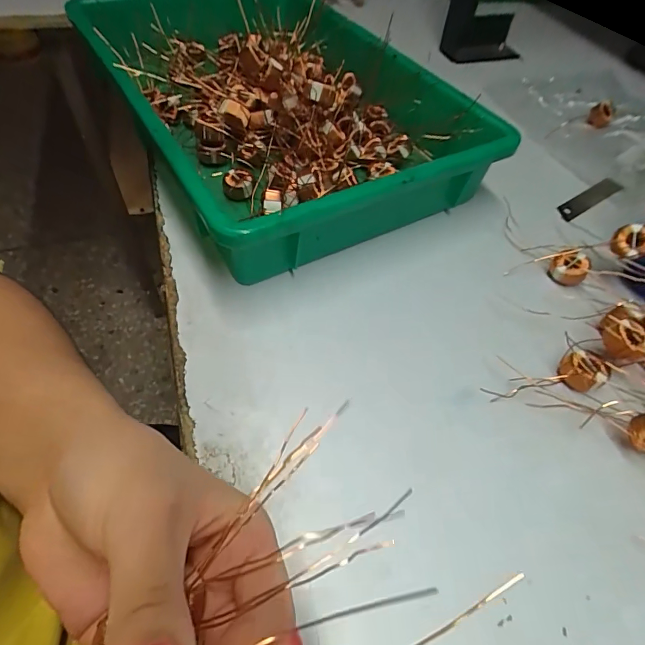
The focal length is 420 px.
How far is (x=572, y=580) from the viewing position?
0.650ft

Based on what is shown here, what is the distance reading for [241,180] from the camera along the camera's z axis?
12.74 inches

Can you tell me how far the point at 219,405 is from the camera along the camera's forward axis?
234 millimetres

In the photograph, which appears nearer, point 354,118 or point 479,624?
point 479,624

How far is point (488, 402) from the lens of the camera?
0.250 m

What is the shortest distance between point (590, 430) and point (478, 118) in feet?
0.748

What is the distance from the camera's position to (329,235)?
28.2 cm

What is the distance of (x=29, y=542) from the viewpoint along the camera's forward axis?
0.146 meters

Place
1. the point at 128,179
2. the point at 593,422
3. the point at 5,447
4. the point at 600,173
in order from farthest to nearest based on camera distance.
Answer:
the point at 128,179 > the point at 600,173 > the point at 593,422 > the point at 5,447

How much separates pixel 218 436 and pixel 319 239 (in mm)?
141

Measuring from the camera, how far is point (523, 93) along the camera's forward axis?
1.620ft

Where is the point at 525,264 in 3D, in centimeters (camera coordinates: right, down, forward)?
(15.0, -4.3, 31.3)

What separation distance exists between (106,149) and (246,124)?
57.0 centimetres

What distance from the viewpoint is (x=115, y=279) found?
1.193 metres

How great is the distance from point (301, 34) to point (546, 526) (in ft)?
1.407

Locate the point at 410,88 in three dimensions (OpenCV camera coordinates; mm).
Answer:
(74, -197, 355)

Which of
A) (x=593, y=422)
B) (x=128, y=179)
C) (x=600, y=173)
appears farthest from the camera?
(x=128, y=179)

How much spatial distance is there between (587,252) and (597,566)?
202 millimetres

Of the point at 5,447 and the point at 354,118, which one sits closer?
the point at 5,447

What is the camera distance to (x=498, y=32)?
52.7cm

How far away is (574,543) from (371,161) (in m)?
0.299

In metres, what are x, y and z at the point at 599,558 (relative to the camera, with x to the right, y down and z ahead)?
(0.134, 0.114, 0.204)

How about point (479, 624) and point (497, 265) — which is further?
point (497, 265)
